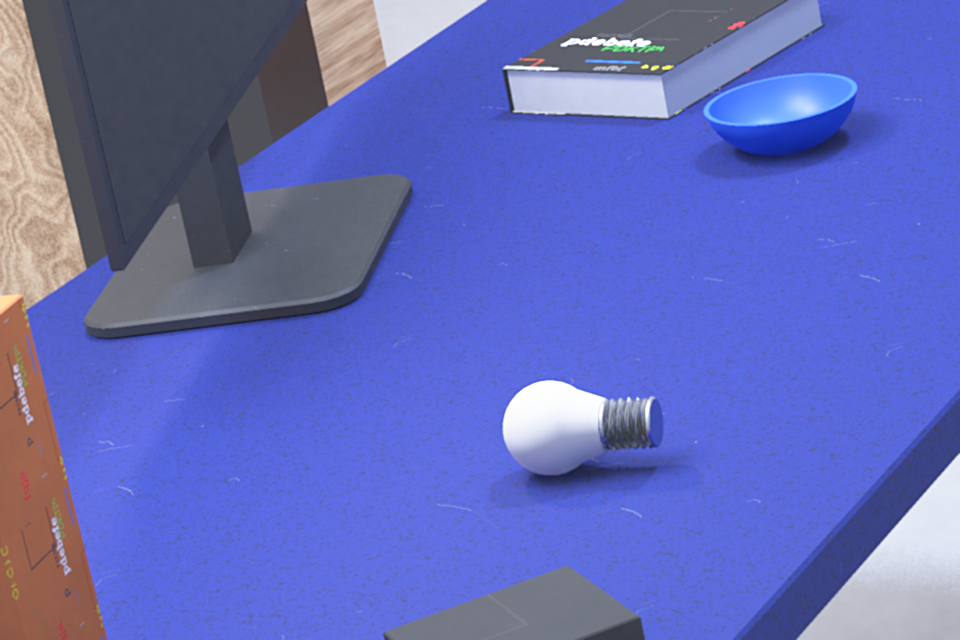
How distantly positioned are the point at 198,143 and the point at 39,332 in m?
0.158

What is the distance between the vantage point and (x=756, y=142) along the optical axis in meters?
2.165

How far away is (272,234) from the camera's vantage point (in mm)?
2196

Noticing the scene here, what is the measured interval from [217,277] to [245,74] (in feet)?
0.461

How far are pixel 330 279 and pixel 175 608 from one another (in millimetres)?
416

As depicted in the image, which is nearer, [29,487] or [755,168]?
[29,487]

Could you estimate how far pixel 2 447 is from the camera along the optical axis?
1.537 metres

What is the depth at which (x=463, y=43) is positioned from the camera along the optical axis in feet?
8.387

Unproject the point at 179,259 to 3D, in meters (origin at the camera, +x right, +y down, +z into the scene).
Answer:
(-0.183, -0.037, 2.184)

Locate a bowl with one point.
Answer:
(782, 112)

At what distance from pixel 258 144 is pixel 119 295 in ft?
6.484

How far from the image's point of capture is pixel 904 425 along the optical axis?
1.758 m

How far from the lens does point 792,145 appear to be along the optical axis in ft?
7.106

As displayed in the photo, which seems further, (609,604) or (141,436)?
(141,436)

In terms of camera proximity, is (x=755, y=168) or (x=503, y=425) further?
(x=755, y=168)

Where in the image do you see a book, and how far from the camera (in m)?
(655, 56), 2.323 m

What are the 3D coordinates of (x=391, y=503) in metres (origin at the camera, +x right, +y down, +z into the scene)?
(-0.044, 0.091, 1.788)

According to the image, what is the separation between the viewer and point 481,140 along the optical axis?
233.0 centimetres

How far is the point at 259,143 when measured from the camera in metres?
4.107
